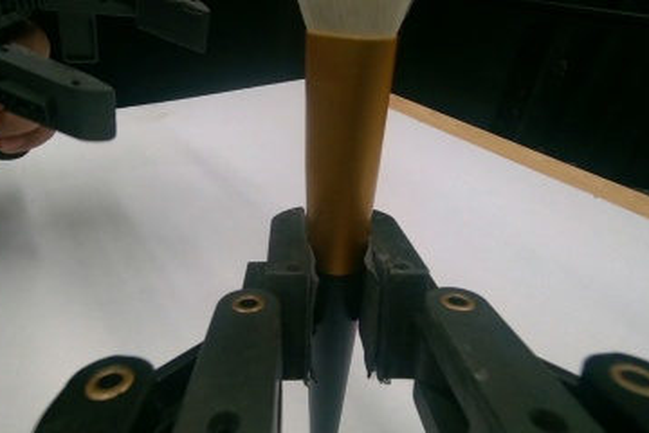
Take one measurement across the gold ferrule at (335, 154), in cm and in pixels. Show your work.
Physical span ~ 1.4 cm
Edges: (307, 154), (379, 154)
Span in the image = 379 - 307 = 72 px
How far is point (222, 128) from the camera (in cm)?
42.0
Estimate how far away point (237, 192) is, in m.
0.321
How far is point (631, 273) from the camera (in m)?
0.266
